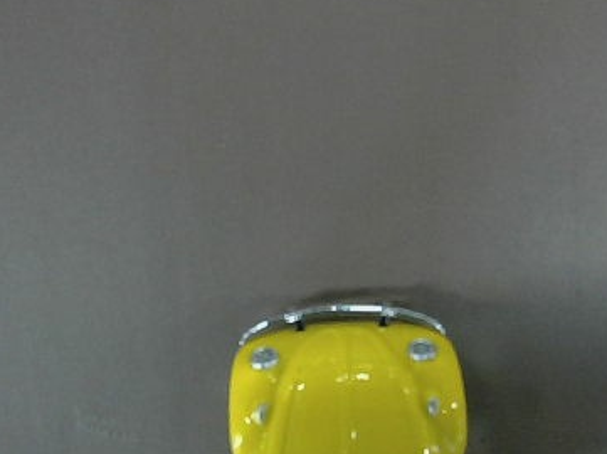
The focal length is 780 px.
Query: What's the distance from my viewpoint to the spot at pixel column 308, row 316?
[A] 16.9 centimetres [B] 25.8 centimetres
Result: A
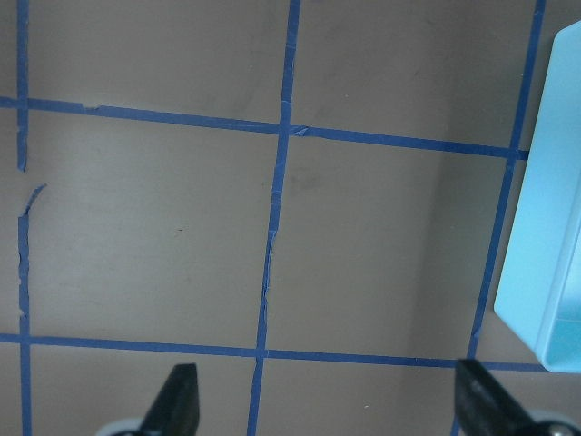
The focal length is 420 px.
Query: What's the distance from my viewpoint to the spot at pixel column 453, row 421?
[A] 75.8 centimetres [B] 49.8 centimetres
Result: B
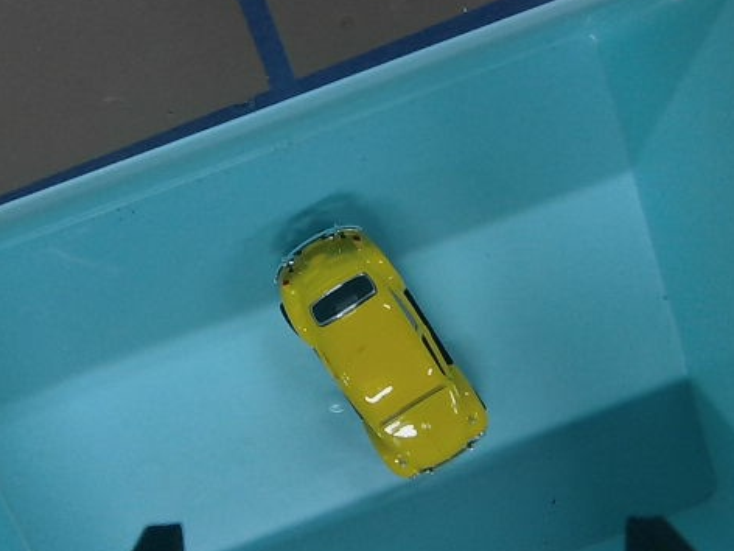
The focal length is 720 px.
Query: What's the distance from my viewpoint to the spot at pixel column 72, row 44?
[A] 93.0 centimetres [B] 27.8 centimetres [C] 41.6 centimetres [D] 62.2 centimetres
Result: B
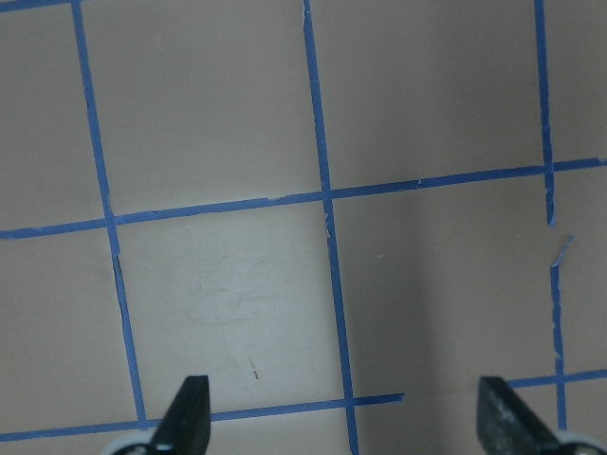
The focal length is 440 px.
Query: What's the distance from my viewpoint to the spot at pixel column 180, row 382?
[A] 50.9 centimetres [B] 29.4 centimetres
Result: A
